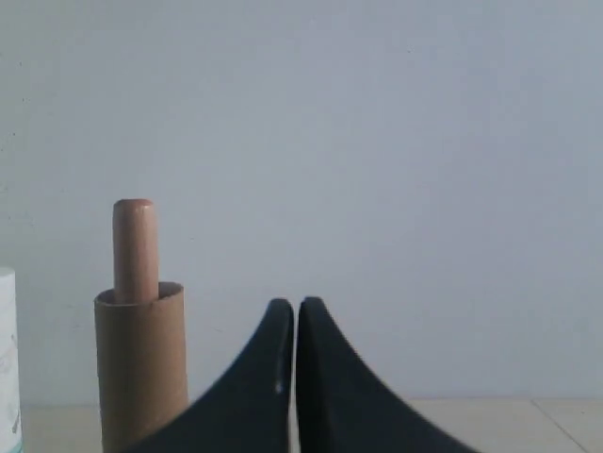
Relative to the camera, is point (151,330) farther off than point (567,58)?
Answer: No
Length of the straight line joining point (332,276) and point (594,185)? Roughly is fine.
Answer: 39 centimetres
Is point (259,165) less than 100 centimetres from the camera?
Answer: Yes
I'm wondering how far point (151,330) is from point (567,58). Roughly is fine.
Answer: 65 centimetres
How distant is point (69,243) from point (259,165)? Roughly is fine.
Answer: 29 centimetres
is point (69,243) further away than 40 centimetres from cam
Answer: Yes
